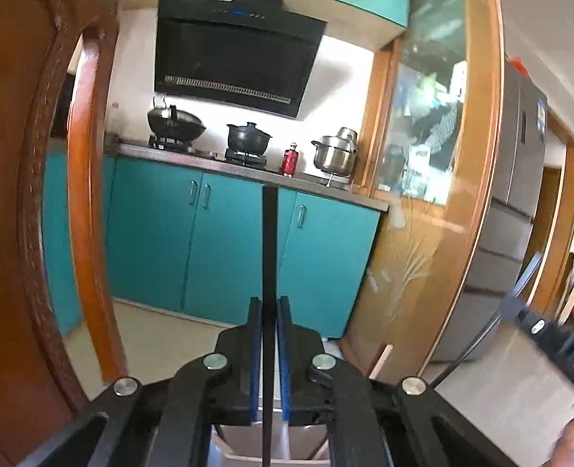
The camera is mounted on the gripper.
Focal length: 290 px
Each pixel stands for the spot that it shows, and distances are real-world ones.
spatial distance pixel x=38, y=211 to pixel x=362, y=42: 1.98 m
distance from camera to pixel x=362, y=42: 1.54 m
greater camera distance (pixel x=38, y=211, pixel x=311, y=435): pixel x=311, y=435
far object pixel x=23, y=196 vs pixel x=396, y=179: pixel x=396, y=179
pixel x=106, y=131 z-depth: 1.45 m
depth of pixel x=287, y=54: 1.33 m
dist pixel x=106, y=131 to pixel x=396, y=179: 1.68 m
